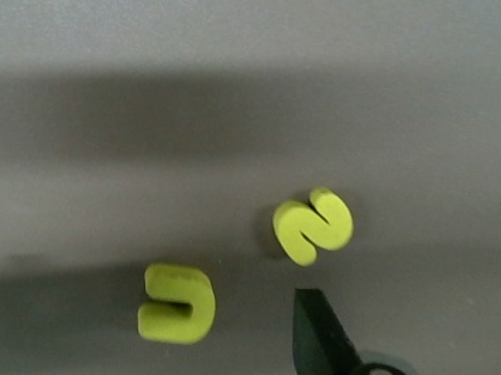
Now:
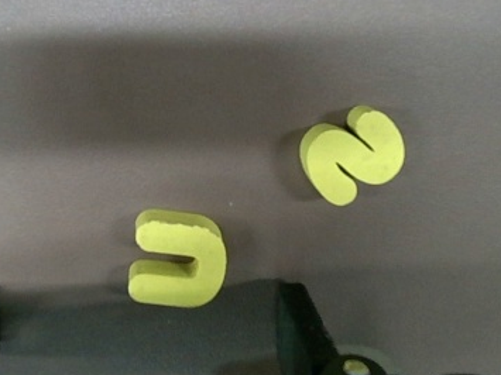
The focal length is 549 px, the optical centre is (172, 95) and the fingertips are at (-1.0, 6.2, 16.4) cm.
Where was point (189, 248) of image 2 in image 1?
[186, 297]
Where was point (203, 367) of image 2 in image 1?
out of view
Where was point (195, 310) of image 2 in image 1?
[189, 347]
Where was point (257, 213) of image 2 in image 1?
[239, 269]
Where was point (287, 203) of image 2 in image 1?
[262, 262]
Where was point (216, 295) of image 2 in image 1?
[207, 333]
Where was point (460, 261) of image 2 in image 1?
[395, 310]
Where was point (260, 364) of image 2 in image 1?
out of view
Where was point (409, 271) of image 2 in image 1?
[356, 318]
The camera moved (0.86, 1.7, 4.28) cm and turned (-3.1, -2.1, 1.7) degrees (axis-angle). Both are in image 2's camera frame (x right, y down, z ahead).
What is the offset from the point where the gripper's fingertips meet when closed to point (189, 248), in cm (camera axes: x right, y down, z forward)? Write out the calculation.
Match in image 1: (186, 297)
Lens distortion: small
With the camera's turn undone = (186, 297) rotated by (3.1, 2.1, -1.7) degrees = (211, 263)
Parallax in x = 211 - 189 = 22 px
Pixels from centre = 211 - 172 = 39 px
Depth = (focal length · move right - pixels from centre · move ahead) / parallax = (549 · 0.86 - 39 · 4.28) / 22 = (472.14 - 166.92) / 22 = 305.22 / 22 = 13.9 cm
Right of the camera = (x - centre x) · depth / focal length = (189 - 172) · 13.9 / 549 = 0.4 cm
Down from the camera = (y - centre y) · depth / focal length = (248 - 95) · 13.9 / 549 = 3.9 cm
From the fingertips = (right, down, depth) - fingertips = (0.4, 3.9, 13.9) - (-1.0, 6.2, 16.4) = (1.4, -2.3, -2.5) cm
Would the fingertips close on that exact spot? no
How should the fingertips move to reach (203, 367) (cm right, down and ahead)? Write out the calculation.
Match in image 1: out of view, so can't triangulate
Depth ≈ 15.3 cm
Right of the camera = (x - centre x) · depth / focal length = (203 - 172) · 15.3 / 549 = 0.9 cm
Down from the camera = (y - centre y) · depth / focal length = (367 - 95) · 15.3 / 549 = 7.6 cm
From the fingertips = (right, down, depth) - fingertips = (0.9, 7.6, 15.3) - (-1.0, 6.2, 16.4) = (1.9, 1.4, -1.1) cm
Would the fingertips close on that exact spot? maybe
